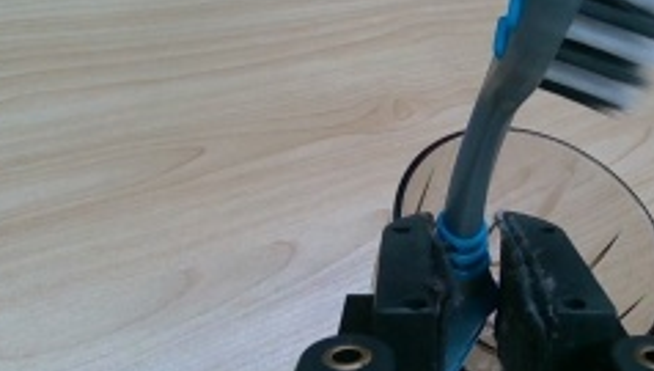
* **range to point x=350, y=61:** 33.9 cm
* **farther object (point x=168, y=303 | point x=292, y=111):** point x=292, y=111
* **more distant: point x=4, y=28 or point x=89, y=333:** point x=4, y=28
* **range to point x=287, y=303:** 24.2 cm
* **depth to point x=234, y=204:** 26.9 cm
